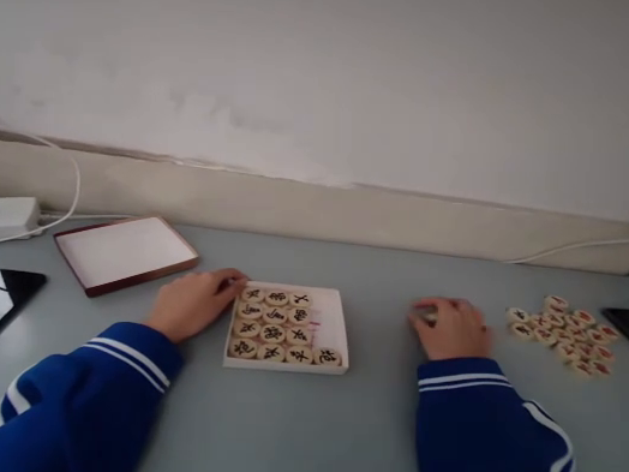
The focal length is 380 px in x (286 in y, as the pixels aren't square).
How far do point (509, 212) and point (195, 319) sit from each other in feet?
1.615

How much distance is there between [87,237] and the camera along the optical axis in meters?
0.459

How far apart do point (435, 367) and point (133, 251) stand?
1.188ft

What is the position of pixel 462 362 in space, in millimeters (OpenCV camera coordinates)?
(140, 156, 381)

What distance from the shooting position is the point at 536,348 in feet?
1.550

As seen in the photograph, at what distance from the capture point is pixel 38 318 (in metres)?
0.369

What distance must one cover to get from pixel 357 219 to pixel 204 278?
9.63 inches

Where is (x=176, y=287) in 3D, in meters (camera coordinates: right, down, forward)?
(-0.138, 0.065, 0.385)

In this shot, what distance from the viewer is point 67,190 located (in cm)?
49.3

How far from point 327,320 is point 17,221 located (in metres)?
0.386

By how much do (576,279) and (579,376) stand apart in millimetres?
300

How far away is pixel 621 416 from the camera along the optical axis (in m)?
0.427

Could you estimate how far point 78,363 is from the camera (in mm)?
290

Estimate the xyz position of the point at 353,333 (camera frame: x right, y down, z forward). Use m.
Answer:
(0.045, 0.147, 0.460)

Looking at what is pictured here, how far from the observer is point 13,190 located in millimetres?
506

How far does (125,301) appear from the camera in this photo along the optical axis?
0.398m

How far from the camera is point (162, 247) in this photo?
1.507 ft

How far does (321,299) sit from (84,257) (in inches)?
10.96
